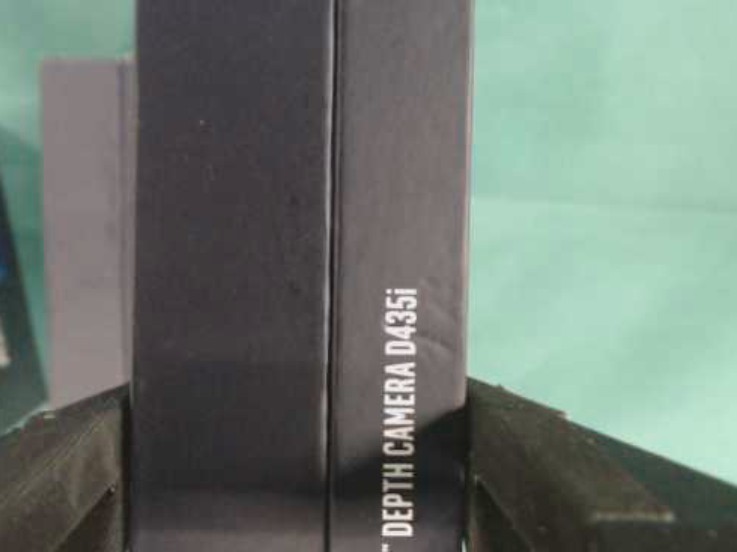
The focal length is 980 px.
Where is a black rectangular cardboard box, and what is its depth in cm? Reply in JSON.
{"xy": [229, 384], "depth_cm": 12.9}
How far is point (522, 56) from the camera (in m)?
0.437
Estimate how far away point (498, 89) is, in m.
0.441
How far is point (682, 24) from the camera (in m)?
0.429
